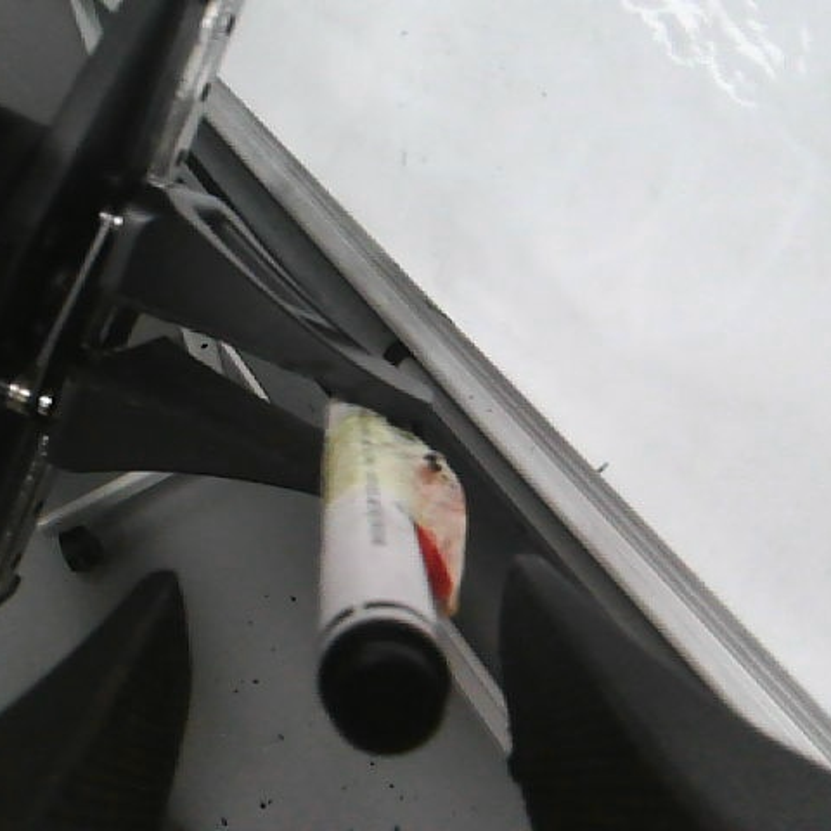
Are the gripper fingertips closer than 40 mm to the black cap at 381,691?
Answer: Yes.
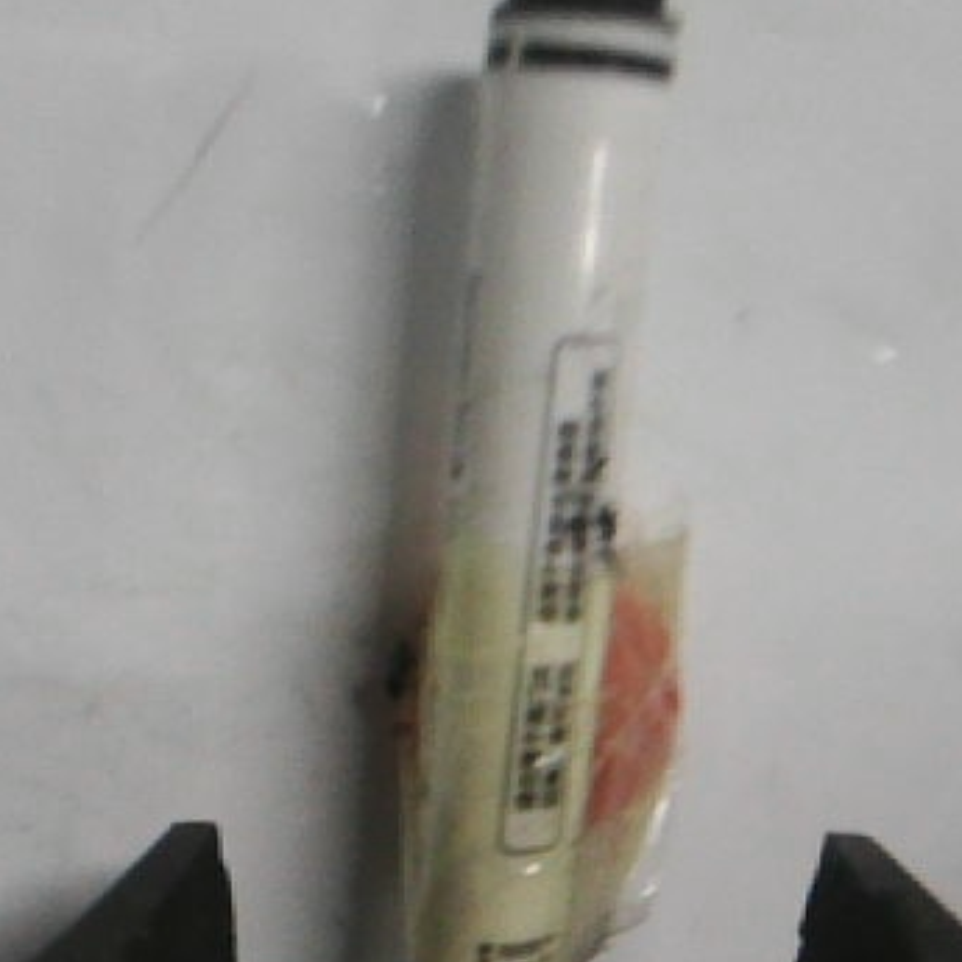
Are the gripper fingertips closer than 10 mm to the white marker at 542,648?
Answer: No.
